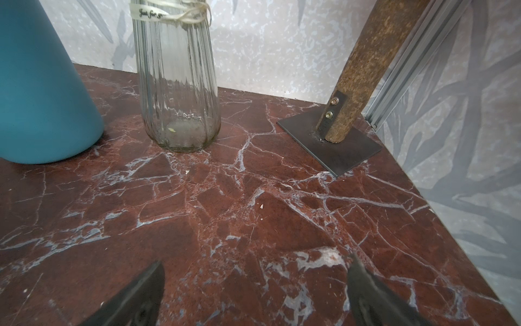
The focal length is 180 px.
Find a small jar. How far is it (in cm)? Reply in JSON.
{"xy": [174, 57], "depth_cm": 18.0}
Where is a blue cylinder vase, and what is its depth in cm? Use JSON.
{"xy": [51, 121], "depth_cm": 18.3}
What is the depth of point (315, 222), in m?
0.217
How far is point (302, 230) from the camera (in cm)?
20.7
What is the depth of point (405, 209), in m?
0.254
